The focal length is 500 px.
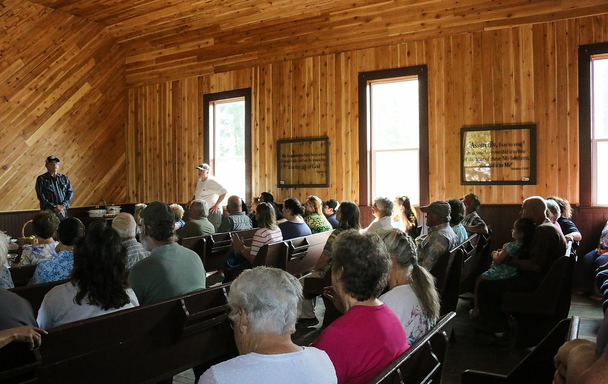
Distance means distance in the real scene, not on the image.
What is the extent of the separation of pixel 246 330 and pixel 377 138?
678 centimetres

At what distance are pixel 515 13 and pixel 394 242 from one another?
18.8 ft

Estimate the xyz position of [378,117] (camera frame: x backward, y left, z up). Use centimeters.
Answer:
(-796, -119, 119)

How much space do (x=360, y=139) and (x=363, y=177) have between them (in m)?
0.61

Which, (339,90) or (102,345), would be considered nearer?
(102,345)

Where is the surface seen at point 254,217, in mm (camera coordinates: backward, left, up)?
(-7453, 746, -387)

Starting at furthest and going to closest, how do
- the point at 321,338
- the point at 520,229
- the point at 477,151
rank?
the point at 477,151 > the point at 520,229 > the point at 321,338

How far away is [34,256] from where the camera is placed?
375cm

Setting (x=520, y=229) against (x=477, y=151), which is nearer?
(x=520, y=229)

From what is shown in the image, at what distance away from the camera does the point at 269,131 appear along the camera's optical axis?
8828 millimetres

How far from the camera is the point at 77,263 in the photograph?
2270mm

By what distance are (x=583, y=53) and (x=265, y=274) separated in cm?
645

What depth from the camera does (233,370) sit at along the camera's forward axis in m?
1.27

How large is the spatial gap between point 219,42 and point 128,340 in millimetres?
7902

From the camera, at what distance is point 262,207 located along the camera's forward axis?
15.3 feet

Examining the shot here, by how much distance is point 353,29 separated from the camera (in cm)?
792

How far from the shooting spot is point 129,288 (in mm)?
2430

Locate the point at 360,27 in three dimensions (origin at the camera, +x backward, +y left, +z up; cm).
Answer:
(-786, -89, 260)

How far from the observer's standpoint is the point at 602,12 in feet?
20.6

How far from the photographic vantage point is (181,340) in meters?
2.47

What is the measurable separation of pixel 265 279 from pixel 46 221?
3080mm

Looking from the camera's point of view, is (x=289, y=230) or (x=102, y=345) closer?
(x=102, y=345)

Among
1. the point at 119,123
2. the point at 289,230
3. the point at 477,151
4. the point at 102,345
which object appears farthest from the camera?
the point at 119,123
